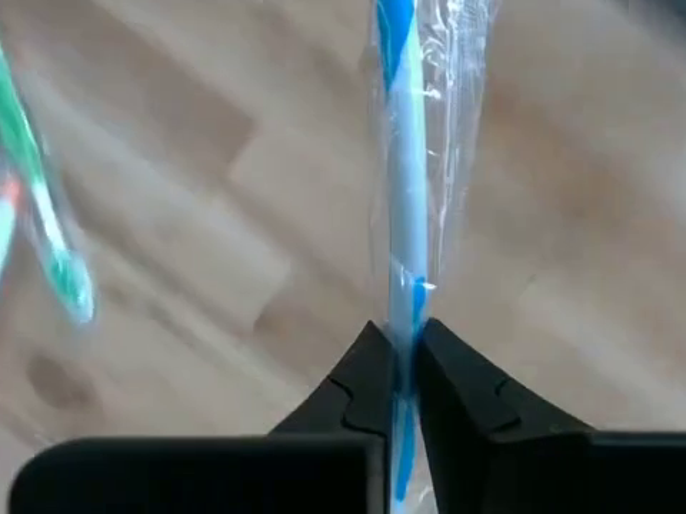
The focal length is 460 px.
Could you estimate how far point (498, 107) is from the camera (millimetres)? about 202 millimetres
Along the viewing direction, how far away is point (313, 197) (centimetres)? about 20.8 centimetres
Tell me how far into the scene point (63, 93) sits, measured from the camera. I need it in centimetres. about 21.5 centimetres
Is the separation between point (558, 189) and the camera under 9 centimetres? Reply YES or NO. NO
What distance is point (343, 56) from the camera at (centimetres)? about 20.7 centimetres
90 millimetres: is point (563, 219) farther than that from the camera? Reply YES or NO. YES
